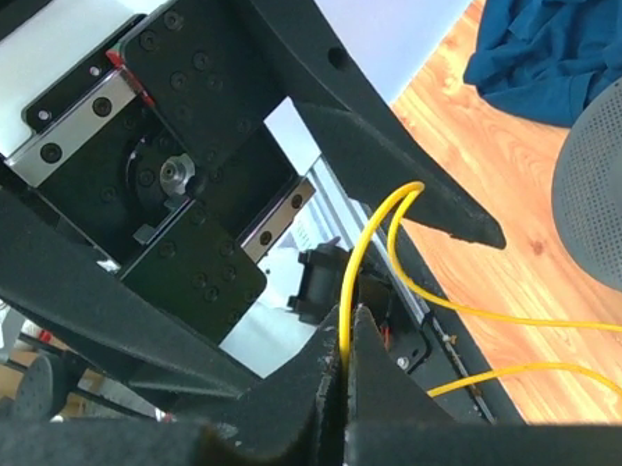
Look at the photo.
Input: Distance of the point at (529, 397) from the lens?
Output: Close to 0.548 metres.
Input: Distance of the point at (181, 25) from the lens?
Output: Close to 0.187 metres.
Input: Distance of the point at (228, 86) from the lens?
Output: Close to 0.202 metres.
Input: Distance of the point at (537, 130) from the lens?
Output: Close to 0.630 metres.
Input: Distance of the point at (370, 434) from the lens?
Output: Close to 0.033 metres.
